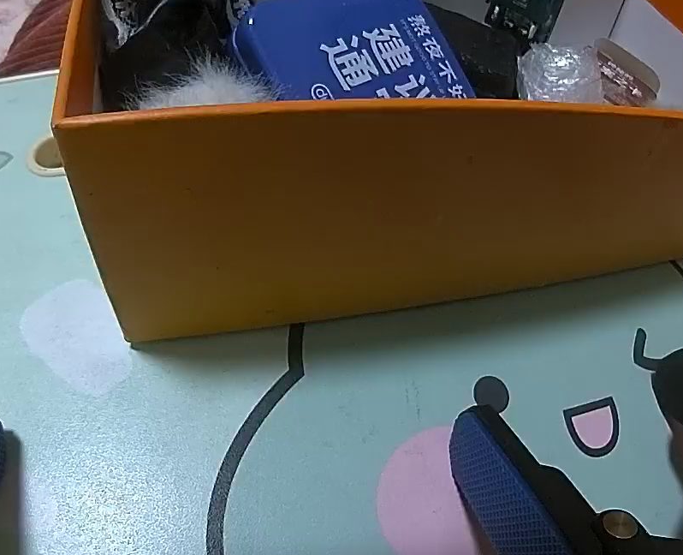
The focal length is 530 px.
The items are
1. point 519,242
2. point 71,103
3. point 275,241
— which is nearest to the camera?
point 71,103

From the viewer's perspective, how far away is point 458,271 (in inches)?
5.17

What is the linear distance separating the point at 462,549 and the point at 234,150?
100 millimetres

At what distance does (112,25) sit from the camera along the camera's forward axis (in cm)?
10.6

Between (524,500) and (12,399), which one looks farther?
(12,399)

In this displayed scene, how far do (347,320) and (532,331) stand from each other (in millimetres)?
54

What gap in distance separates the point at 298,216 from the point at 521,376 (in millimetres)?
78

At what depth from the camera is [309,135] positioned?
83 millimetres

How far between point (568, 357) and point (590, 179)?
5.3 centimetres

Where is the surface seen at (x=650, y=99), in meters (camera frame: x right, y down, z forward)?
(0.141, -0.074, 0.194)

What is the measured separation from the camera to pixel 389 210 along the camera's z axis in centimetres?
10.4

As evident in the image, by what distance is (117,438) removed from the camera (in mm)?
110

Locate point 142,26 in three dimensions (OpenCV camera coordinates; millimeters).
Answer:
(-45, -60, 108)

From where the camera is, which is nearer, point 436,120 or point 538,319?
point 436,120

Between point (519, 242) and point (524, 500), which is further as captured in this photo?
point (519, 242)

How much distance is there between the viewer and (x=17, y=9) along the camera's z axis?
406 mm

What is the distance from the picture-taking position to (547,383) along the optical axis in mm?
135

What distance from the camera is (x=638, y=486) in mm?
122

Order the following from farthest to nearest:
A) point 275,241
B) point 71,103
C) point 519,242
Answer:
point 519,242
point 275,241
point 71,103

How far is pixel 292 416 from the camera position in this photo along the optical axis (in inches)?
4.76

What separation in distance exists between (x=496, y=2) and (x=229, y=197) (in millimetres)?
143

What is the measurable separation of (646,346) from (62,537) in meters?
0.170

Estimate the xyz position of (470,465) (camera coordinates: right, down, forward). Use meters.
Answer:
(0.030, 0.041, 0.110)
